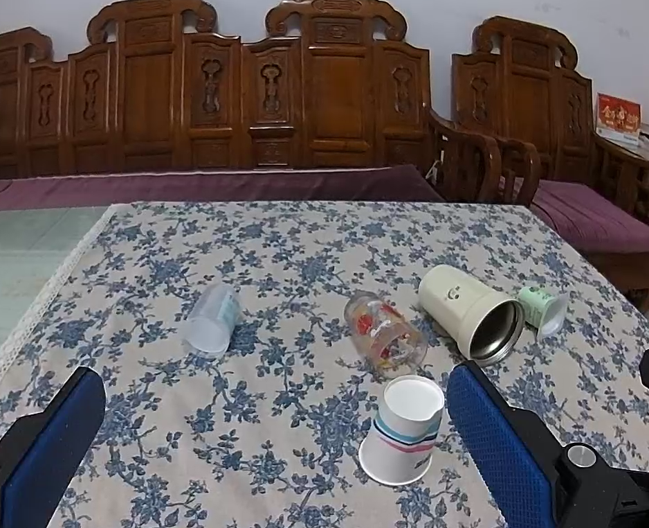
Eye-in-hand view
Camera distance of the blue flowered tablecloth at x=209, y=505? 31.6 centimeters
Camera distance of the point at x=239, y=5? 135.4 centimeters
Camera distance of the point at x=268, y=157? 149.6 centimeters
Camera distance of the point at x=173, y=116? 142.9 centimeters
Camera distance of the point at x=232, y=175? 141.6 centimeters
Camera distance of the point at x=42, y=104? 135.2 centimeters
